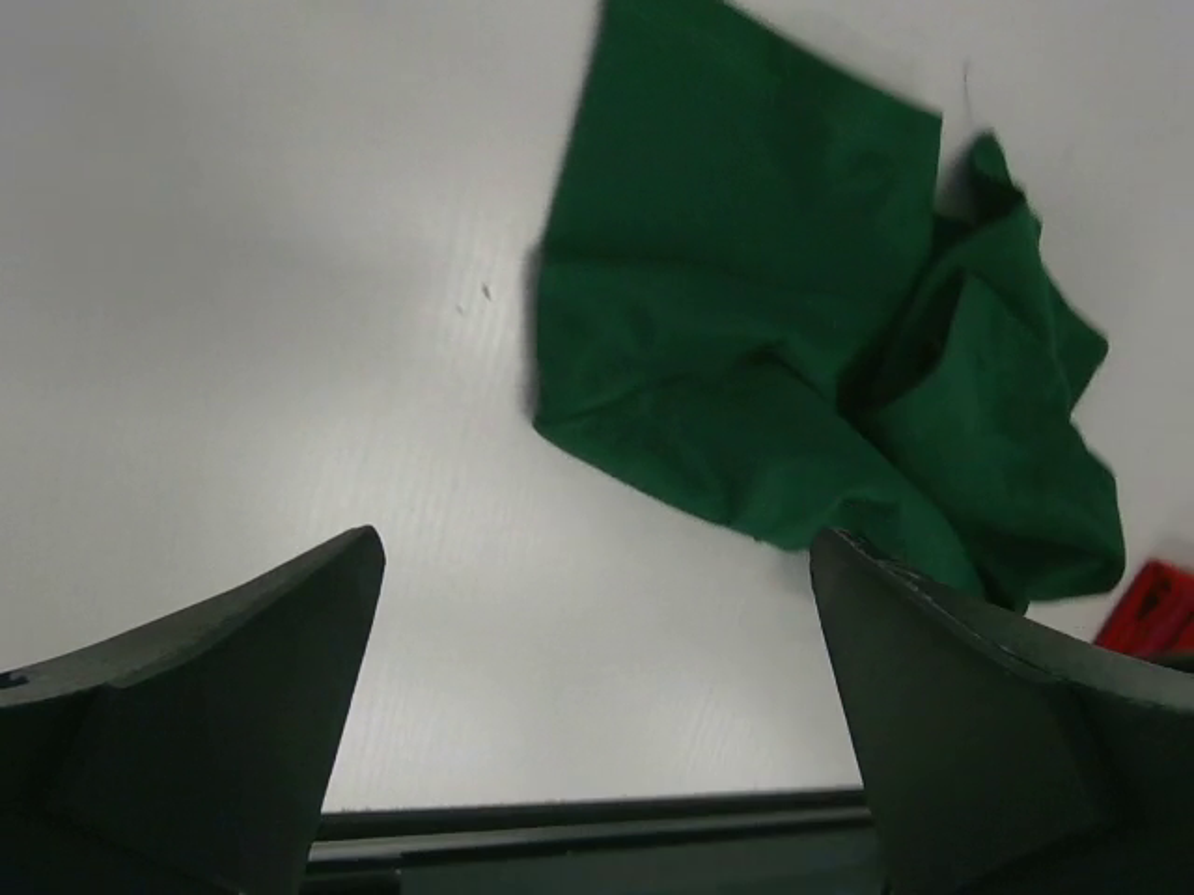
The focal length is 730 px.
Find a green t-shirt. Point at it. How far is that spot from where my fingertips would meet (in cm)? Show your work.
Where the fingertips would meet: pixel (593, 543), depth ≈ 14.9 cm
Green t-shirt: pixel (784, 338), depth ≈ 33.3 cm
Forward = object depth - fingertip depth = 33.3 - 14.9 = 18.4 cm
Right of the fingertips ≈ 8.5 cm
Down from the fingertips ≈ -7.2 cm
Distance = √(forward² + right² + down²) = √(18.4² + 8.5² + (-7.2)²) = 21.5 cm
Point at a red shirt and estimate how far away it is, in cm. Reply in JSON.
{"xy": [1150, 606], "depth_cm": 58.1}
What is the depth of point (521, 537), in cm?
34.8
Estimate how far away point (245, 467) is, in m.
0.29
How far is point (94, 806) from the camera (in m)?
0.07
